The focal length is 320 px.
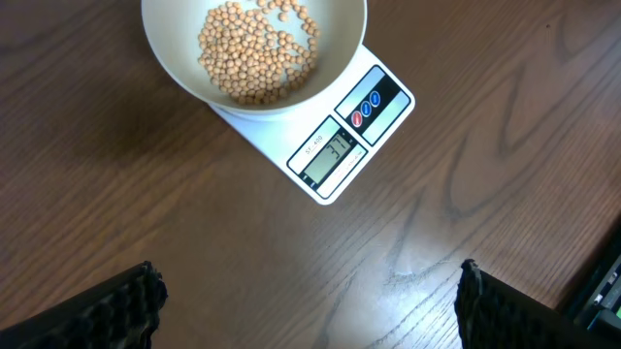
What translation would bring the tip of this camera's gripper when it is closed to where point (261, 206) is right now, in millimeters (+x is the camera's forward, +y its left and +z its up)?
(229, 51, 2)

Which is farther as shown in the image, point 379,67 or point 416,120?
point 416,120

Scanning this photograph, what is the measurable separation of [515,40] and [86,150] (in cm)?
48.6

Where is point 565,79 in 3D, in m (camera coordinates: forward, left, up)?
(0.368, -0.298, 0.112)

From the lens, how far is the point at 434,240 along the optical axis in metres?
0.338

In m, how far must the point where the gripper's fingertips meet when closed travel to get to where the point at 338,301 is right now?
0.250

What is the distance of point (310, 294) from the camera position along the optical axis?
322mm

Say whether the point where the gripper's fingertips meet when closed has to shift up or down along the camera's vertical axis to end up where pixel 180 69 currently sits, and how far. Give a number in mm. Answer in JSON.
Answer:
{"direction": "up", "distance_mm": 118}

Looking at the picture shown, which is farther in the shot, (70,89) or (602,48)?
(602,48)

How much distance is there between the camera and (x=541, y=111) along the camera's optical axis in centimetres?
36.2

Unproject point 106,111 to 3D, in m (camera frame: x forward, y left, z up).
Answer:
(0.317, 0.209, 0.065)

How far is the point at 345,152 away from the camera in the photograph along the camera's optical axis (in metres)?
0.319

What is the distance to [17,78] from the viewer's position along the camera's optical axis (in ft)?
1.022

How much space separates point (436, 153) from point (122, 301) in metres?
0.329

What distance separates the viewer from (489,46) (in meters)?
0.362

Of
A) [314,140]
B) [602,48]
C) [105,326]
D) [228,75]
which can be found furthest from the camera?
[602,48]

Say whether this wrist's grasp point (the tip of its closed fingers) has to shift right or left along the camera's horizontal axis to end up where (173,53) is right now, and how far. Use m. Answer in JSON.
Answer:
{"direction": "left", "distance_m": 0.109}

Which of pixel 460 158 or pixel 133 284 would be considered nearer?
pixel 133 284

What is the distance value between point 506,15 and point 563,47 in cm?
7.8

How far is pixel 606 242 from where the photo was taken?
1.173ft

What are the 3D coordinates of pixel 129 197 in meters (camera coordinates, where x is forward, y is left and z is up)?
(0.313, 0.183, -0.022)

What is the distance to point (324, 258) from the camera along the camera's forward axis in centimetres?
32.6

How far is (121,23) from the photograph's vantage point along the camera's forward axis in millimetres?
325

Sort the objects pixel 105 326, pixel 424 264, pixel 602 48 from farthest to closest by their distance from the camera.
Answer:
pixel 602 48
pixel 424 264
pixel 105 326

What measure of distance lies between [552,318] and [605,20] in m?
0.487

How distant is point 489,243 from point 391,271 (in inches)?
4.53

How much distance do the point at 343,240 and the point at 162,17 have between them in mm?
256
